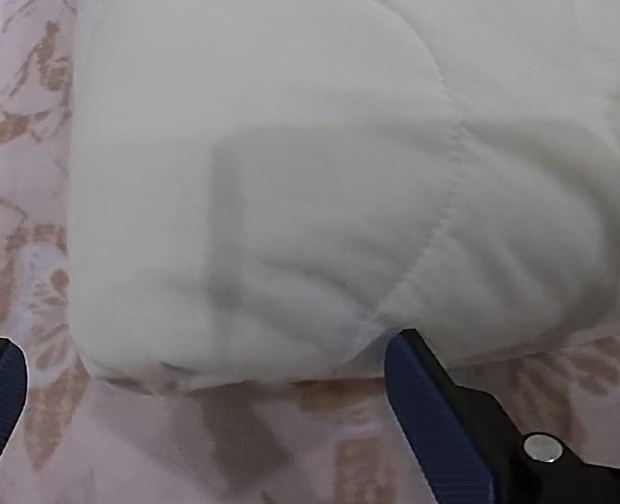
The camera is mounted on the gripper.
<question>Of the spot at 215,394 and the spot at 28,61, which has the smaller depth?</question>
<answer>The spot at 215,394.</answer>
<question>Estimate how far from the lens the spot at 369,153 is.</question>
<answer>4.3 inches.</answer>
<question>Work out whether the spot at 334,323 or the spot at 531,364 is the more distant one.</question>
<answer>The spot at 531,364.</answer>
<question>Any idea how far the spot at 369,153 is from the spot at 215,394?</question>
<answer>4.4 inches.</answer>
<question>Camera-wise, the spot at 467,444 or the spot at 502,177, which is closer?</question>
<answer>The spot at 467,444.</answer>
<question>Estimate the distance that separates the spot at 334,323 and the spot at 502,177.</question>
<answer>1.8 inches.</answer>
<question>Judging from the image, how far is the spot at 467,444 from the spot at 531,364?</question>
<answer>4.8 inches.</answer>
